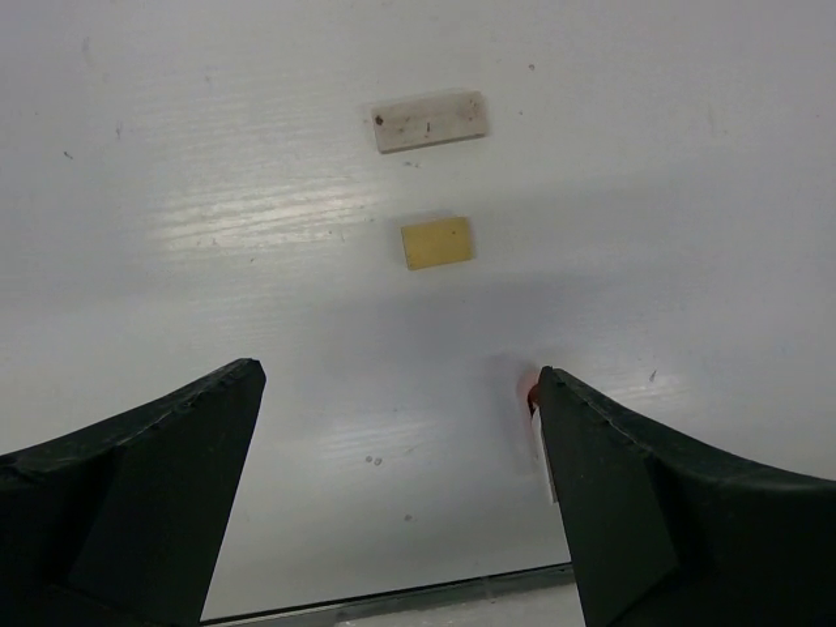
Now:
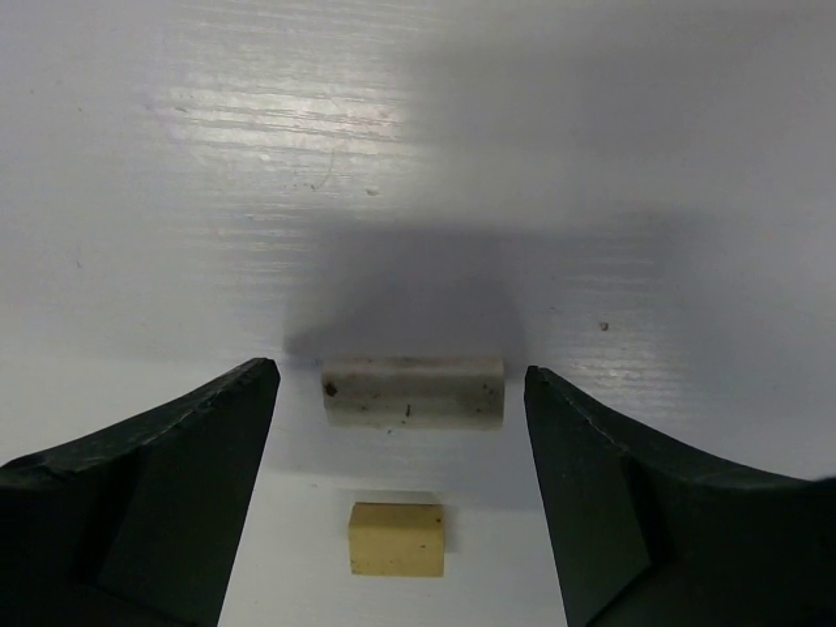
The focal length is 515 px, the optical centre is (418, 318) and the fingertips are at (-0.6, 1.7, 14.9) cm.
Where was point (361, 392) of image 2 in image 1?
[398, 118]
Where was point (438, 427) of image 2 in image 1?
[448, 139]
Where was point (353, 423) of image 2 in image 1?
[395, 146]
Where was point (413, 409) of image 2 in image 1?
[431, 126]
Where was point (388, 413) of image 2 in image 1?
[416, 131]
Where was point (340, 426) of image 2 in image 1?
[386, 153]
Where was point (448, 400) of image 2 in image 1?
[451, 115]
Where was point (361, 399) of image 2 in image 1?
[398, 123]
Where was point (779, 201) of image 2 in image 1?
out of view
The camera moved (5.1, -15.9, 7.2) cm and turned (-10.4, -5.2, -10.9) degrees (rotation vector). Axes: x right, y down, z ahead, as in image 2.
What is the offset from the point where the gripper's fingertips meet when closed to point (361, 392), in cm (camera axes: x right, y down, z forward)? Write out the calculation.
Same point in image 1: (398, 118)
Lens distortion: small
Without the rotation = (398, 118) rotated by (10.4, 5.2, 10.9) degrees = (496, 5)
Parallax in y = 5 - 392 = -387 px
Pixels from centre = 5 - 318 = -313 px
Depth = (focal length * move down - pixels from centre * move ahead) / parallax = (515 * (-15.9) - (-313) * 7.2) / (-387) = (-8188.5 - (-2253.6)) / (-387) = -5934.9 / (-387) = 15.3 cm
Right of the camera = (x - centre x) * depth / focal length = (361 - 418) * 15.3 / 515 = -1.7 cm
Down from the camera = (y - centre y) * depth / focal length = (392 - 318) * 15.3 / 515 = 2.2 cm
From the fingertips = (right, down, depth) - fingertips = (-1.7, 2.2, 15.3) - (-0.6, 1.7, 14.9) = (-1.1, 0.5, 0.4) cm
Between the fingers? yes
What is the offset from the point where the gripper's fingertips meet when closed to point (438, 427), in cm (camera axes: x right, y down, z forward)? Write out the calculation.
Same point in image 1: (448, 139)
Lens distortion: small
Without the rotation = (448, 139) rotated by (10.4, 5.2, 10.9) degrees = (546, 38)
Parallax in y = 38 - 427 = -389 px
Pixels from centre = 38 - 318 = -280 px
Depth = (focal length * move down - pixels from centre * move ahead) / parallax = (515 * (-15.9) - (-280) * 7.2) / (-389) = (-8188.5 - (-2016)) / (-389) = -6172.5 / (-389) = 15.9 cm
Right of the camera = (x - centre x) * depth / focal length = (438 - 418) * 15.9 / 515 = 0.6 cm
Down from the camera = (y - centre y) * depth / focal length = (427 - 318) * 15.9 / 515 = 3.4 cm
From the fingertips = (right, down, depth) - fingertips = (0.6, 3.4, 15.9) - (-0.6, 1.7, 14.9) = (1.2, 1.7, 1.0) cm
Between the fingers? no
